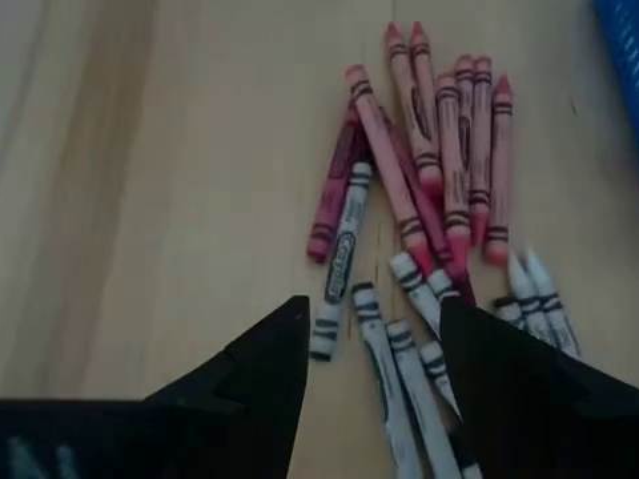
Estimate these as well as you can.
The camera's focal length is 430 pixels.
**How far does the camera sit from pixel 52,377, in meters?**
It's 0.151 m away.

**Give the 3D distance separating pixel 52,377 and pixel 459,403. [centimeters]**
Straight line: 13.7 cm.

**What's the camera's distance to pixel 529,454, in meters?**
That's 0.066 m.

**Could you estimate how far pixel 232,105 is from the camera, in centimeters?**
Maybe 19.1 cm.

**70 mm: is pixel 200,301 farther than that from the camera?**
yes

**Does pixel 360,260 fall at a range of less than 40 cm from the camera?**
yes

